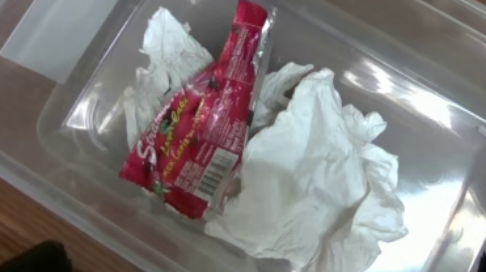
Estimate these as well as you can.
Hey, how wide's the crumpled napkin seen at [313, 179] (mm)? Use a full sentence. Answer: The breadth of the crumpled napkin seen at [313, 179] is about 103 millimetres.
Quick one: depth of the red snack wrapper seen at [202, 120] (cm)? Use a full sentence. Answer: In this image, the depth of the red snack wrapper seen at [202, 120] is roughly 26.7 centimetres.
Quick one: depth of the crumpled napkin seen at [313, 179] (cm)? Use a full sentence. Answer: In this image, the depth of the crumpled napkin seen at [313, 179] is roughly 26.5 centimetres.
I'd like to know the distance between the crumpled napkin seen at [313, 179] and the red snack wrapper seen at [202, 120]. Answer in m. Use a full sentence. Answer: distance from the crumpled napkin seen at [313, 179] to the red snack wrapper seen at [202, 120] is roughly 0.079 metres
